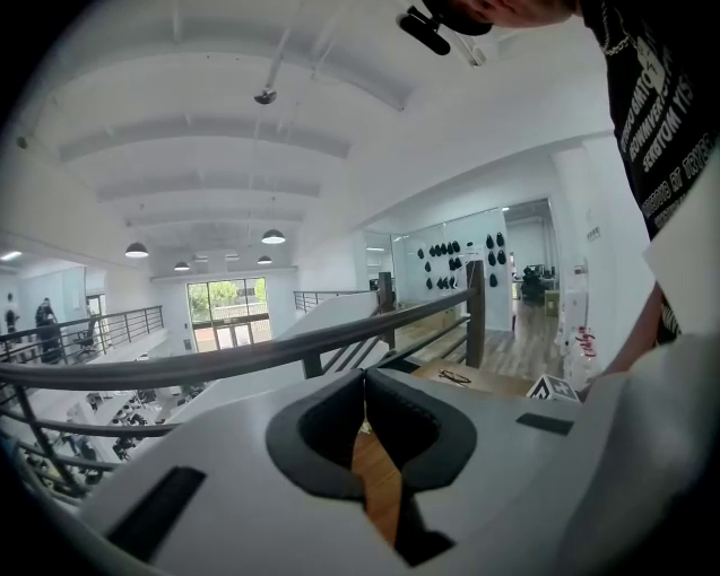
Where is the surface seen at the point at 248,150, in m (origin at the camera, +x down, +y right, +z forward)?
(-2.554, -2.085, 2.328)

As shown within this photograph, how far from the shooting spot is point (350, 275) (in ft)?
12.193

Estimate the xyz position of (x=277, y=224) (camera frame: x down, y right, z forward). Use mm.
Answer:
(-2175, -2809, 5300)

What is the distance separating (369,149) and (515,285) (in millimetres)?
6561

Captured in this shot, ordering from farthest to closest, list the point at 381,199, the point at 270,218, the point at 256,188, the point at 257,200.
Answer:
1. the point at 270,218
2. the point at 257,200
3. the point at 256,188
4. the point at 381,199

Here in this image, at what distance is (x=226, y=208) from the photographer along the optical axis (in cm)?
391.5

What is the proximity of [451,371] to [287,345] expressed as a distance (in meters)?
0.700

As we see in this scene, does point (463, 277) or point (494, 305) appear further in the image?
point (463, 277)

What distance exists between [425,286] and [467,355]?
2.957 meters

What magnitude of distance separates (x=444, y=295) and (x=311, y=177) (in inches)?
168.87

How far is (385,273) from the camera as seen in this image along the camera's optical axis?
2.642 m

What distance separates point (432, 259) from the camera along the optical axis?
3.951 metres

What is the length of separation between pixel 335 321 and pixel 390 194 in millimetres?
1916

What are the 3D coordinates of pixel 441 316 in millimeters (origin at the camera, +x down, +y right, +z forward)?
(617, 1732, 3414)

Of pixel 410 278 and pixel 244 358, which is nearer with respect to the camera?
pixel 244 358

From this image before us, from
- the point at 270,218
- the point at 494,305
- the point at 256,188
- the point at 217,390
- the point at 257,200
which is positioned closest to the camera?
the point at 217,390

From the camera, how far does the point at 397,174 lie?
2.045 meters

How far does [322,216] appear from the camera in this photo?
407.0cm

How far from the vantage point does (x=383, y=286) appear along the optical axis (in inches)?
104.43

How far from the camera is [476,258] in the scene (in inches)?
121.48

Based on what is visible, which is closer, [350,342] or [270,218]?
[350,342]

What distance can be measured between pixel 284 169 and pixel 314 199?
1.258 m

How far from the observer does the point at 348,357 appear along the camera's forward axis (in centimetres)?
226.9
